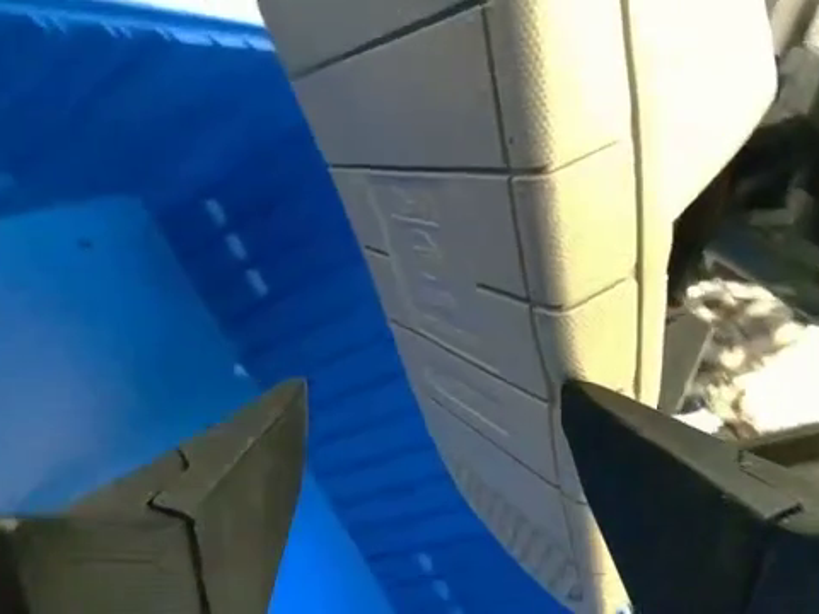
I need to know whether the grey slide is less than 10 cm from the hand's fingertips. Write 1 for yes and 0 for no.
1

